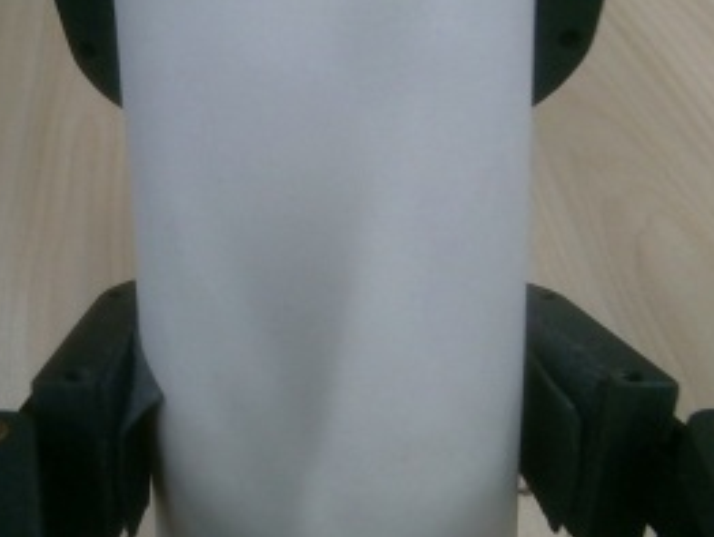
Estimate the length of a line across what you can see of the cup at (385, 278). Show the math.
True size: about 4.1 cm
Edge pixels: (137, 278), (527, 278)
Size in the image = 527 - 137 = 390 px
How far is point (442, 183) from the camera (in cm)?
5.3
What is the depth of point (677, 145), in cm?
21.5
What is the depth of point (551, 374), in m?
0.072
